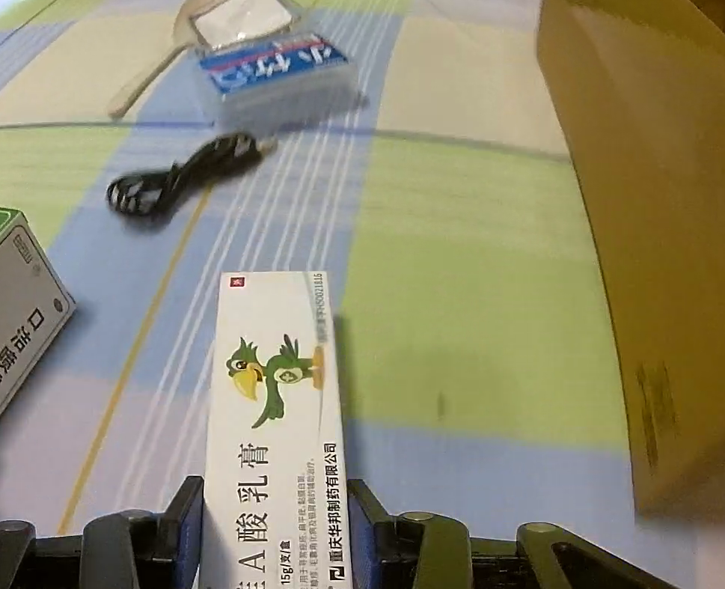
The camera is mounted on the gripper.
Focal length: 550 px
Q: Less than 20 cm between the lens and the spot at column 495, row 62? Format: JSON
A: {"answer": false}
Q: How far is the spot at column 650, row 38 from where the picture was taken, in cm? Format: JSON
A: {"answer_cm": 17.9}
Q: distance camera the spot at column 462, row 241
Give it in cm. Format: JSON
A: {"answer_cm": 25.2}
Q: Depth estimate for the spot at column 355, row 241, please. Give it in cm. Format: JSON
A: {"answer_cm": 24.9}
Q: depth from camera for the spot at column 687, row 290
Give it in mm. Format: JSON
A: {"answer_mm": 159}
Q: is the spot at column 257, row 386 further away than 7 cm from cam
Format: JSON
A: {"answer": true}
